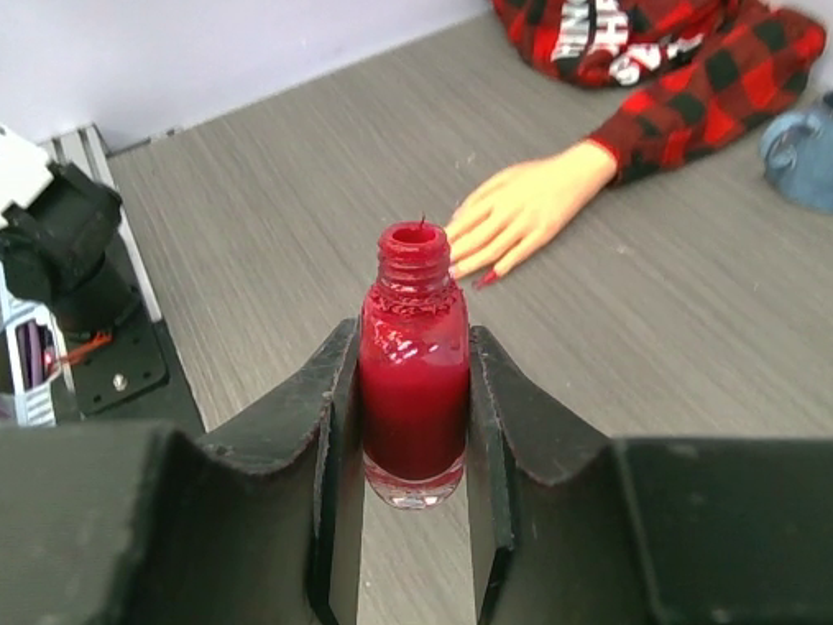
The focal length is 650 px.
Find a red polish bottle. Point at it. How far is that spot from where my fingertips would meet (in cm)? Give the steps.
Where the fingertips would meet: pixel (419, 337), depth ≈ 14.9 cm
Red polish bottle: pixel (416, 316), depth ≈ 10.9 cm
Ahead = object depth − fingertip depth = 10.9 − 14.9 = -4.0 cm
Right of the fingertips ≈ 0.0 cm
Down from the fingertips ≈ -0.8 cm
Total distance = √(ahead² + right² + down²) = √((-4.0)² + 0.0² + (-0.8)²) = 4.1 cm
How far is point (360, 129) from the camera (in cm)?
71.5
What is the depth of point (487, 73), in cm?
76.5
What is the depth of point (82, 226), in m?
0.463
